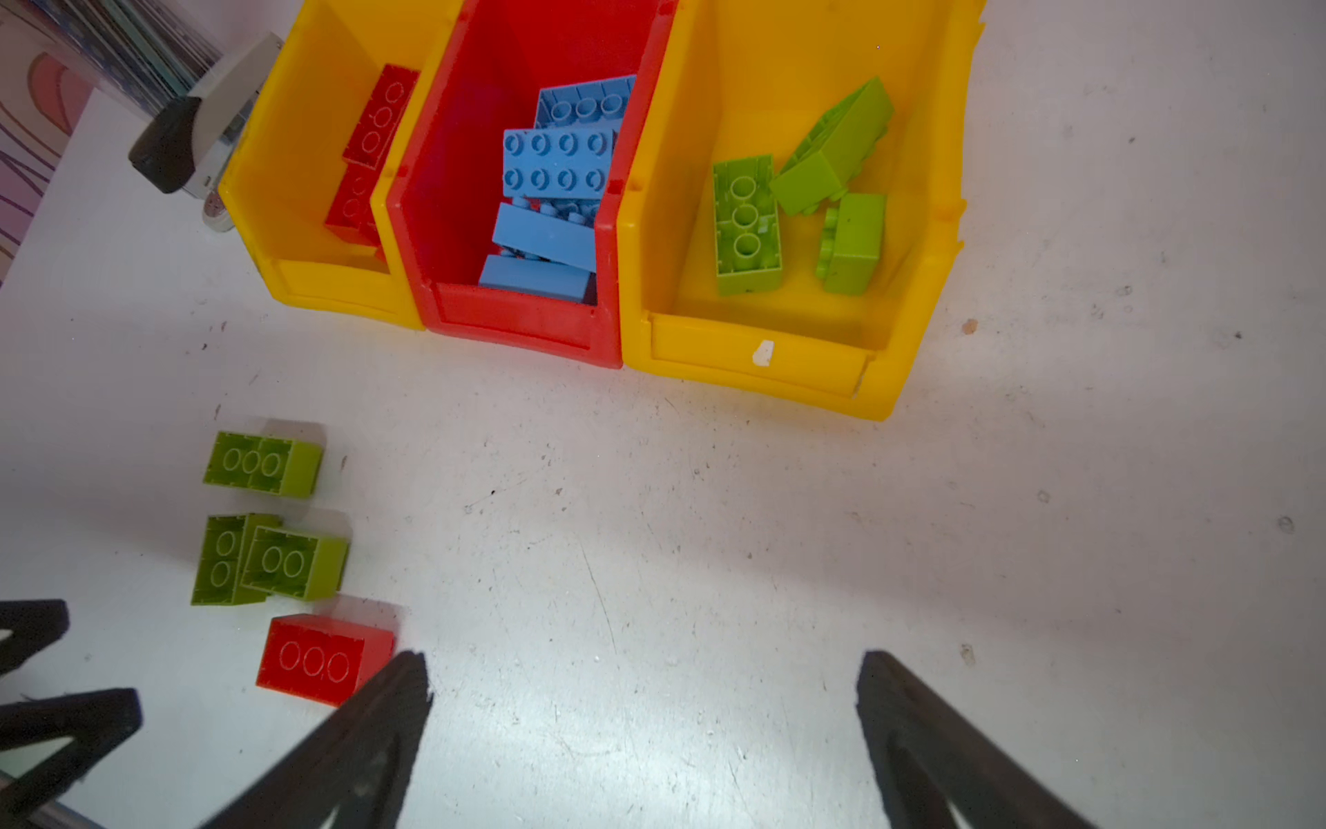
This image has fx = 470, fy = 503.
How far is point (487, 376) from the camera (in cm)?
28.1
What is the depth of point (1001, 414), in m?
0.21
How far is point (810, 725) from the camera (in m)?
0.20
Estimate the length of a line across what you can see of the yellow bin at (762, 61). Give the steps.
Actual size ≈ 12.2 cm
Opposite edges: (628, 180), (962, 213)
Size in pixels = √((962 − 628)² + (213 − 180)²) = 336 px
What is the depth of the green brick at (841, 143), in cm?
21.7
